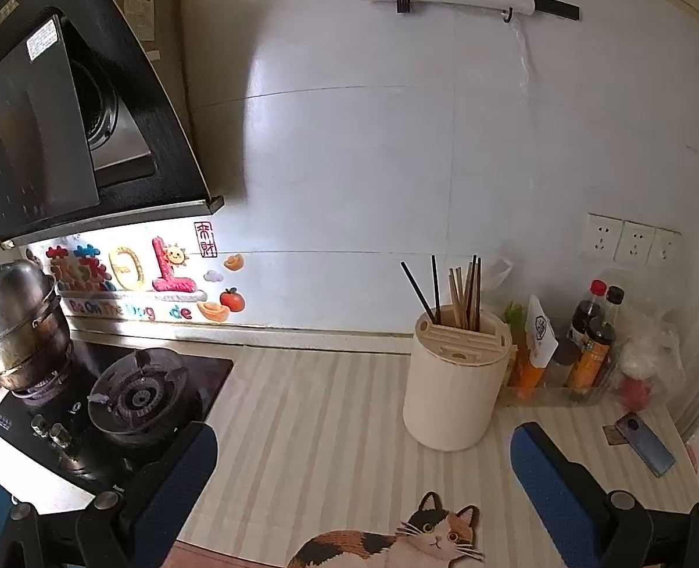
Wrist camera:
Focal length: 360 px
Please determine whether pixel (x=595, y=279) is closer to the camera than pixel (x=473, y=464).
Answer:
no
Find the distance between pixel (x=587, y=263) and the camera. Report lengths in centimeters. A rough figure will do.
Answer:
about 55 centimeters
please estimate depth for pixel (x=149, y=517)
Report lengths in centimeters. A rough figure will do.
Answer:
about 6 centimeters
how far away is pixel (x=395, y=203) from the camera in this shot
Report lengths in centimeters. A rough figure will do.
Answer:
about 56 centimeters
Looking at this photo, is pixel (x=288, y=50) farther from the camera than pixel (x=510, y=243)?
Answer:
no
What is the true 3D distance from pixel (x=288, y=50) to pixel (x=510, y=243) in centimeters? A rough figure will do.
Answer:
about 47 centimeters
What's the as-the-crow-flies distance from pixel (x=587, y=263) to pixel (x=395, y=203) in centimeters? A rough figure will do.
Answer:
about 37 centimeters
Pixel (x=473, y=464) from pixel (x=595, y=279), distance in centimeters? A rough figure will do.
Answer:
about 41 centimeters
